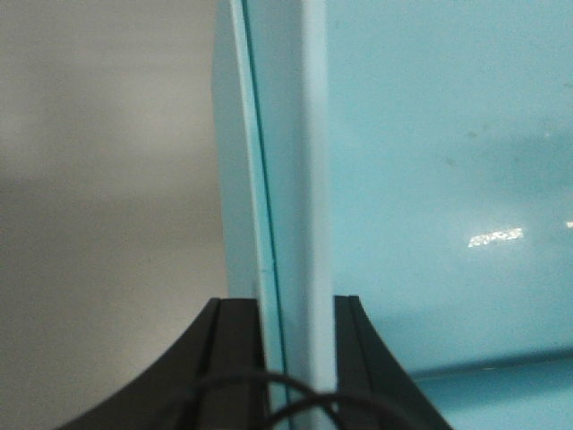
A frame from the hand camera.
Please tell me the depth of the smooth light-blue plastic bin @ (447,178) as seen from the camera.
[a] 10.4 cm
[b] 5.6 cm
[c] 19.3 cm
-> c
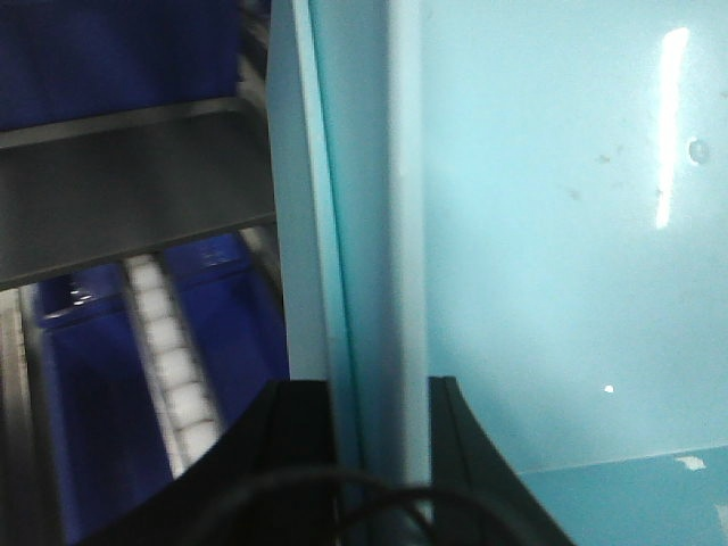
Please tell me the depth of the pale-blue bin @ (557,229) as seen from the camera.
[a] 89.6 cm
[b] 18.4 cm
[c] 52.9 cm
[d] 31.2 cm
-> b
